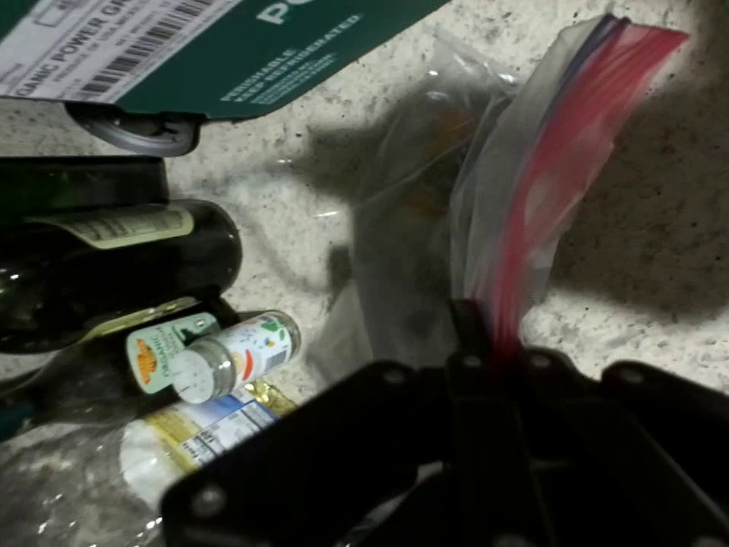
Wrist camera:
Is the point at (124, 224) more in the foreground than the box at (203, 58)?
No

